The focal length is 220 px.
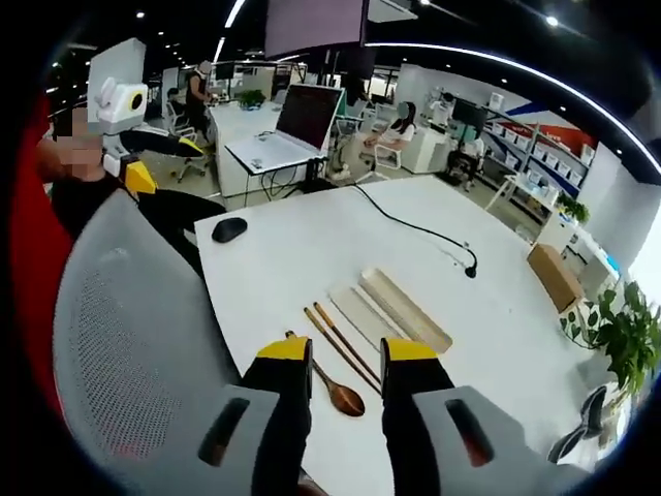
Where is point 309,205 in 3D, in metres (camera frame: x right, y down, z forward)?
(-0.101, -0.116, 0.682)

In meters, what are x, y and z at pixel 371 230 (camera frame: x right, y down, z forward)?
(0.087, -0.031, 0.628)

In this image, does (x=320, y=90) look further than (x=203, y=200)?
No

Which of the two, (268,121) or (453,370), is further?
(268,121)

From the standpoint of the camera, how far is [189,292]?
0.34 m

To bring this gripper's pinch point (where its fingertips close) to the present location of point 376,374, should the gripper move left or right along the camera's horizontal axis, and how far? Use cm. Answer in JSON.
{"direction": "right", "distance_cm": 4.7}

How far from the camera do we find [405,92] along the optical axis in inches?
202.83

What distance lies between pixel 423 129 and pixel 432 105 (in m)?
1.99

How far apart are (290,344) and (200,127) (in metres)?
4.09

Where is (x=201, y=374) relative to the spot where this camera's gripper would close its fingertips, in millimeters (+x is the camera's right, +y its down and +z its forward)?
(-241, 163, 128)

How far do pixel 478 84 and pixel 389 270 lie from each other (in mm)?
6796

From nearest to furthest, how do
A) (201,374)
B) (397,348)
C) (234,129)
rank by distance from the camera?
(397,348) → (201,374) → (234,129)

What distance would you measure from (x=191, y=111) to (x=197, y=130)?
395mm

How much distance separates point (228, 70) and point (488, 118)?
6338 mm

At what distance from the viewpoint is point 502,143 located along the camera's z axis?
4074 mm

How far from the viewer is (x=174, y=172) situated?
97.20 inches

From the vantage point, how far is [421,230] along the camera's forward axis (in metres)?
0.68

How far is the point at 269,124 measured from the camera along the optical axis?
188.1 centimetres

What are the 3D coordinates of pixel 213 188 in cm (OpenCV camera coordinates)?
(-153.2, -63.6, 224.3)

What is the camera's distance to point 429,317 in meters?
0.39

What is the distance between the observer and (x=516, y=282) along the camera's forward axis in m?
0.56

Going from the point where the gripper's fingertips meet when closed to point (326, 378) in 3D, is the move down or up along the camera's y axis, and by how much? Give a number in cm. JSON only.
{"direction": "down", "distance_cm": 15.9}

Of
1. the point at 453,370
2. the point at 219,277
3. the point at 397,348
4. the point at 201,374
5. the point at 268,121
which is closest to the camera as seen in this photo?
the point at 397,348

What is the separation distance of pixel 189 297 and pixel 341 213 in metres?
0.49

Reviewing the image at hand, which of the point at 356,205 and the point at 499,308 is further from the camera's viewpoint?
the point at 356,205

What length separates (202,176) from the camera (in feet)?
8.07

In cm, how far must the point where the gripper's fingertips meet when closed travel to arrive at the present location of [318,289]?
31.9
